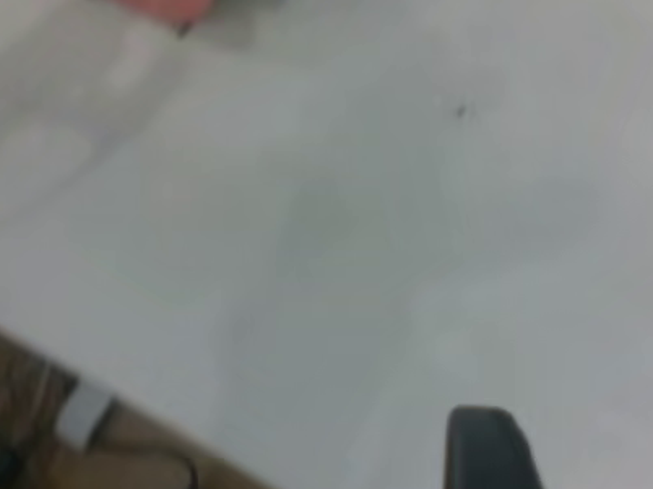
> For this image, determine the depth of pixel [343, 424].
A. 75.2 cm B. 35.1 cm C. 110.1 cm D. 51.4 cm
D
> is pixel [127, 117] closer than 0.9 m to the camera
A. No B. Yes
B
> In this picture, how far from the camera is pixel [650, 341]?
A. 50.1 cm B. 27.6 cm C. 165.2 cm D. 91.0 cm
A
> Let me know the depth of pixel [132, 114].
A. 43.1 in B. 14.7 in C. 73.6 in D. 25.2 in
D
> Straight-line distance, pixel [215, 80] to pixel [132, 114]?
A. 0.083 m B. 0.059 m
B
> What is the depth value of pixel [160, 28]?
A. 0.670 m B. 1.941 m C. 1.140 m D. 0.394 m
A
